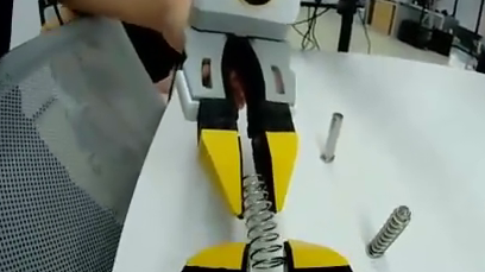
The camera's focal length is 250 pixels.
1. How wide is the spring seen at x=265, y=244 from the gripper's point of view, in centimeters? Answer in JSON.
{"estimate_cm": 1.5}
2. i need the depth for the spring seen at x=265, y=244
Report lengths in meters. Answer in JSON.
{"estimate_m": 0.122}
